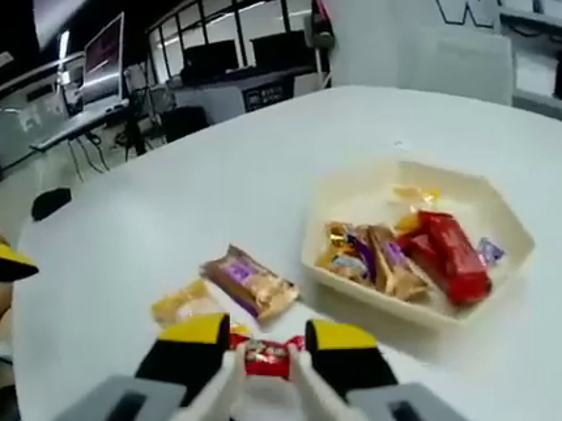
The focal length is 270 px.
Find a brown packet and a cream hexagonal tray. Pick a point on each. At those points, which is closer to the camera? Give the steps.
Brown packet: pixel (260, 290), depth ≈ 19.1 cm
Cream hexagonal tray: pixel (357, 195), depth ≈ 28.3 cm
Compare the depths: 19.1 < 28.3
Answer: brown packet
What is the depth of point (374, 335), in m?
0.154
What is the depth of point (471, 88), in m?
1.691
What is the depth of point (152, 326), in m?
0.185
